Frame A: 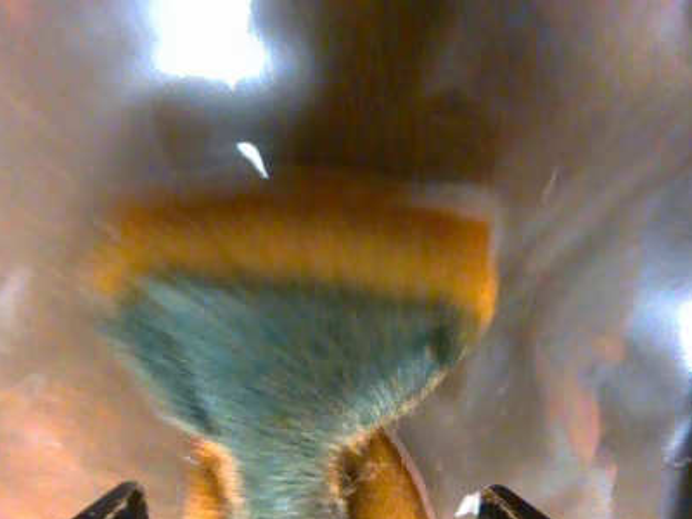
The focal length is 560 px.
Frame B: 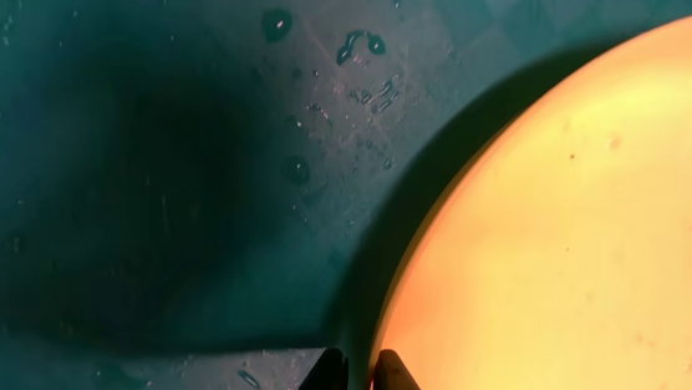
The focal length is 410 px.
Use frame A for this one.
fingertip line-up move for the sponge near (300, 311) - 0.1 centimeters to the left, then 3.5 centimeters up
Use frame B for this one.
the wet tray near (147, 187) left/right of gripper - left
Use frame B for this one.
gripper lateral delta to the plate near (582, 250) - 6.5 centimeters to the right
